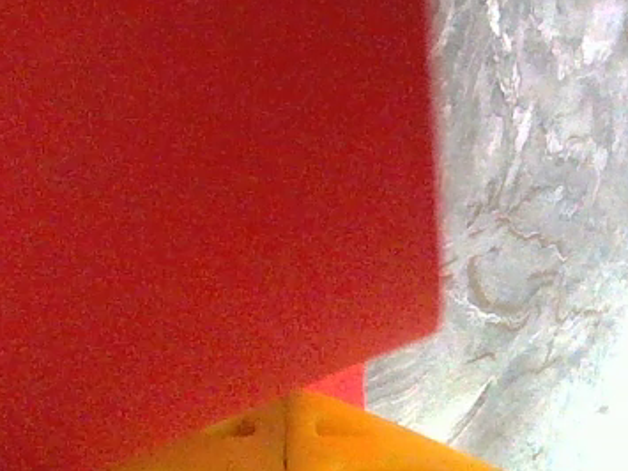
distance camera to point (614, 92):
7 inches.
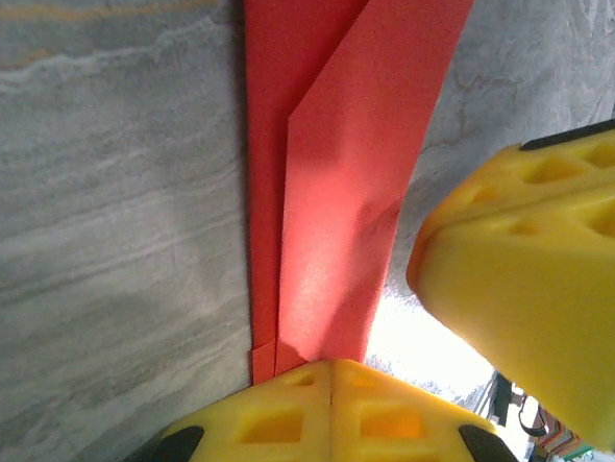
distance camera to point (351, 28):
3 inches.
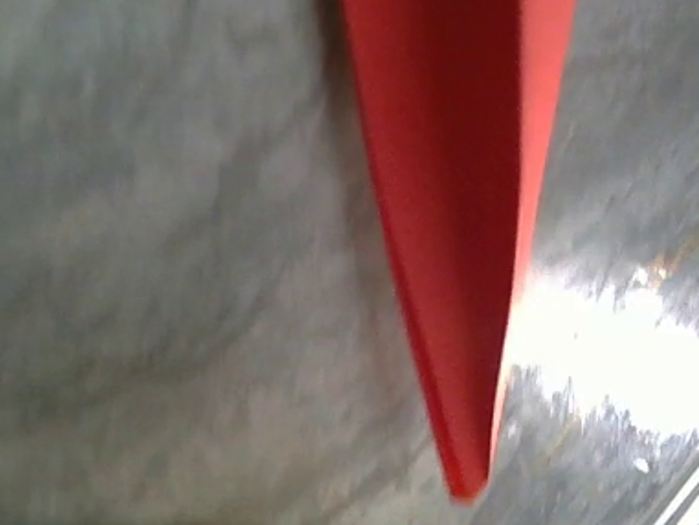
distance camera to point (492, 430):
3 inches.
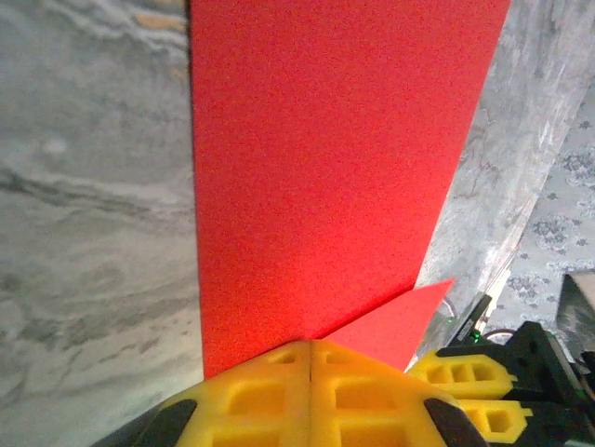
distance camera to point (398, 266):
5 inches.
